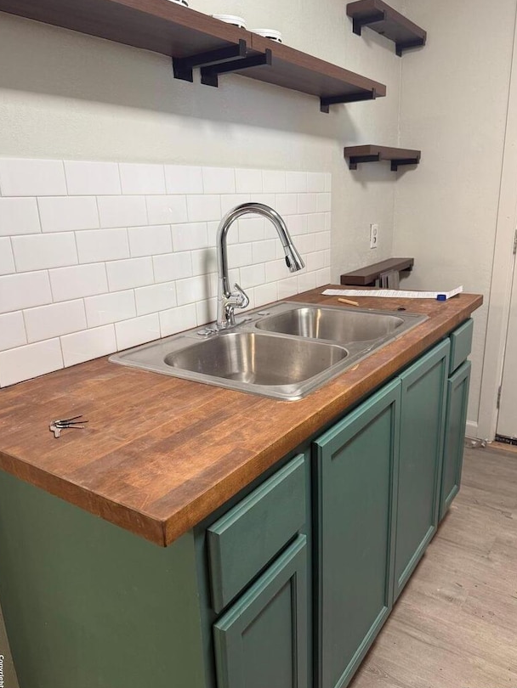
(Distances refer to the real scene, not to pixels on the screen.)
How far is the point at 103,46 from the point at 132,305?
64 cm

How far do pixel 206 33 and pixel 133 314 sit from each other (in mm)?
722

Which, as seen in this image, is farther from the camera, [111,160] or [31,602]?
[111,160]

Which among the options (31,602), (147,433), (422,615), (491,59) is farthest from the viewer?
(491,59)

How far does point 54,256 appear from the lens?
123 cm

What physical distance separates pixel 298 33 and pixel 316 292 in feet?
3.18

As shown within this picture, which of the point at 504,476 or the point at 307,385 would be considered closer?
the point at 307,385

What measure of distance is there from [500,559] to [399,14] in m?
2.30

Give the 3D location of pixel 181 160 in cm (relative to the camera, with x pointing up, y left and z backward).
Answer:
(54, 23, -154)

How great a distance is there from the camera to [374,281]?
2.48 meters

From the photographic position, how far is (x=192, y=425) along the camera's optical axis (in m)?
0.94

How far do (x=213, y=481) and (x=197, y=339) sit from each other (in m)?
0.79

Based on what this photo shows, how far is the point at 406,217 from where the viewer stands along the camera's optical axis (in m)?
2.85

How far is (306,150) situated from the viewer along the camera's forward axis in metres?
2.08

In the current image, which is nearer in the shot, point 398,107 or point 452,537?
point 452,537

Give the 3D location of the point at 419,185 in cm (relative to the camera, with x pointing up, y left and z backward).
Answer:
(85, -86, -278)

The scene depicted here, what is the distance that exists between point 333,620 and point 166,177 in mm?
1231

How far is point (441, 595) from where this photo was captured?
5.77 ft

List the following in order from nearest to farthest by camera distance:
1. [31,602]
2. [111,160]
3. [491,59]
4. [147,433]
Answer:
[147,433] < [31,602] < [111,160] < [491,59]

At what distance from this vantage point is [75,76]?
1.23m

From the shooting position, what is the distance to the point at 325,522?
1.09 metres

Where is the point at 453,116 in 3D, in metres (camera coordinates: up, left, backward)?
(1.14, -0.97, -2.60)

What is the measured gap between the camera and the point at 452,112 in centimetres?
260
